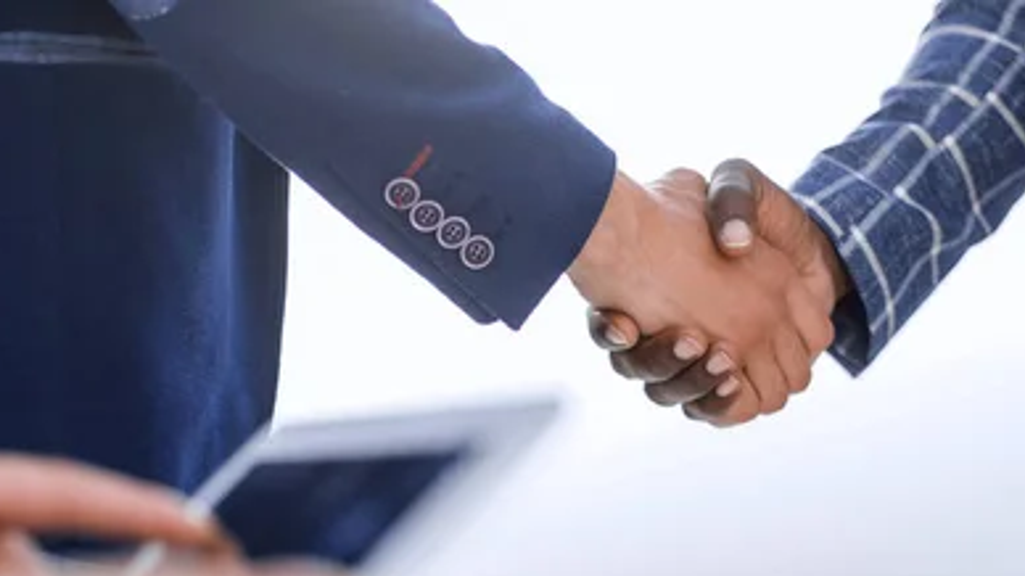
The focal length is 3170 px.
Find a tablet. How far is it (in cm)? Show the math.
Position in the image: (365, 484)
Endpoints: (133, 564), (556, 416)
Size in the image = √((556 − 133)² + (564 − 416)²) = 448 px
True size ≈ 14.2 cm
Depth = focal length × true size ÷ size in the image = 3170 × 14.2 ÷ 448 = 100.5 cm
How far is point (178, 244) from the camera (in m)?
1.539
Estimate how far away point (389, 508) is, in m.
0.987
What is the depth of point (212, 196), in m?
1.563
